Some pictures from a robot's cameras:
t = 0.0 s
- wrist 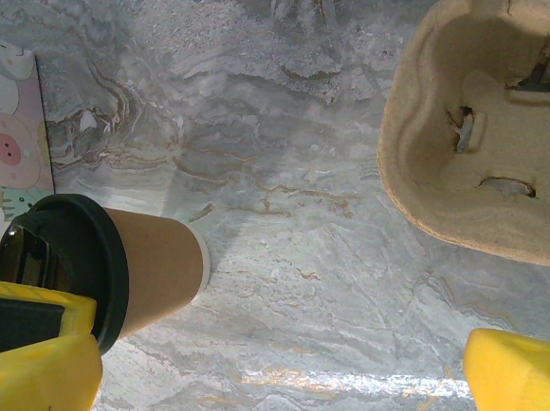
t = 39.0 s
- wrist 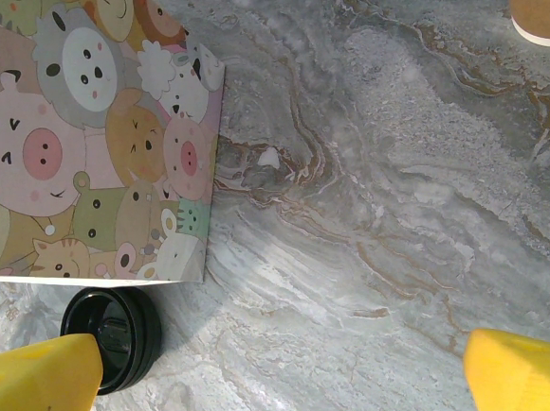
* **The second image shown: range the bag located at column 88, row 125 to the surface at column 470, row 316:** 25.9 cm
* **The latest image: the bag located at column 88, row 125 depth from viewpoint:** 21.9 cm
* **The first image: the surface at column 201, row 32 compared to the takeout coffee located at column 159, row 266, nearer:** The takeout coffee located at column 159, row 266
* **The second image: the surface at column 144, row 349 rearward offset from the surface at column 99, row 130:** 7.5 cm
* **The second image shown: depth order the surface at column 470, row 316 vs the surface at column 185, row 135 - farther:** The surface at column 185, row 135
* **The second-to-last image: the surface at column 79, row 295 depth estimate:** 15.7 cm
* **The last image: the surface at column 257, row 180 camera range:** 31.8 cm
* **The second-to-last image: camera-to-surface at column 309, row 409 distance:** 22.4 cm
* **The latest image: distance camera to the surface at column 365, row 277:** 26.0 cm
